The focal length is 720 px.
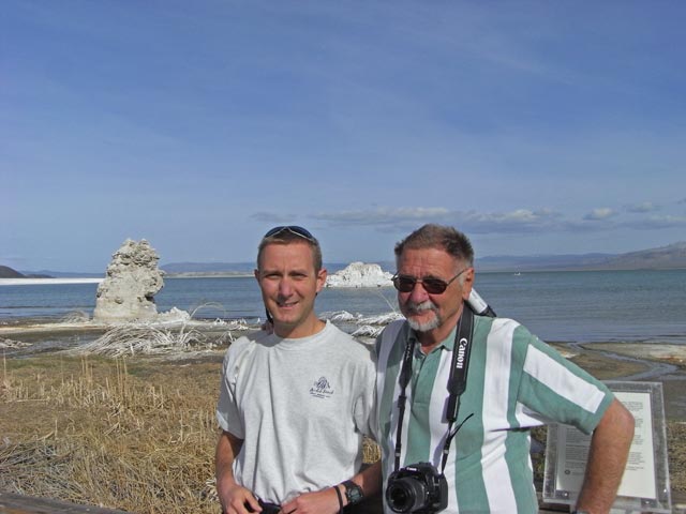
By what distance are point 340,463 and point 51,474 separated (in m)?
4.47

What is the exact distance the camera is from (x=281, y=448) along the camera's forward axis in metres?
2.98

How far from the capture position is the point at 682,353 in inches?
832

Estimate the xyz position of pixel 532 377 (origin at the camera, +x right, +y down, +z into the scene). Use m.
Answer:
(0.72, 0.46, 2.75)

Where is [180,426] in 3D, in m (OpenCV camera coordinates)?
(-1.96, 2.06, 8.69)

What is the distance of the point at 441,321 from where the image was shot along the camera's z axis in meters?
2.89

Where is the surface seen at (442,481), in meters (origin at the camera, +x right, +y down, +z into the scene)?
(0.37, 0.84, 2.68)

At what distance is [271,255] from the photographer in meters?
3.11

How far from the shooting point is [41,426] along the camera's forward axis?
9.83 m

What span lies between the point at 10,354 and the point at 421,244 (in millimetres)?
25295

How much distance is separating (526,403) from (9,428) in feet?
29.2

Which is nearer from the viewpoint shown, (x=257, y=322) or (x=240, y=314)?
(x=257, y=322)

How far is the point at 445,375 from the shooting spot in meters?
2.81

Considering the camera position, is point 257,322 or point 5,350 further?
point 257,322

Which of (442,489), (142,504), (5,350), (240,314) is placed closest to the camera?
(442,489)

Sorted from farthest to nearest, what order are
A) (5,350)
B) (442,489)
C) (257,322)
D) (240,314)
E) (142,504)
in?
(240,314), (257,322), (5,350), (142,504), (442,489)

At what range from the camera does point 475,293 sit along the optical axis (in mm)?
3090

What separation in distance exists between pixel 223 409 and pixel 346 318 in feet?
114

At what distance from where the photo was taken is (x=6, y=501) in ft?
12.2

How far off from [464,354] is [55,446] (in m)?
6.22

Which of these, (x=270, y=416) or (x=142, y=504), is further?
(x=142, y=504)

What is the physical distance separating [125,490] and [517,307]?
44916 millimetres

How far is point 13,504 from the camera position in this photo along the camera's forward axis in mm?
3672
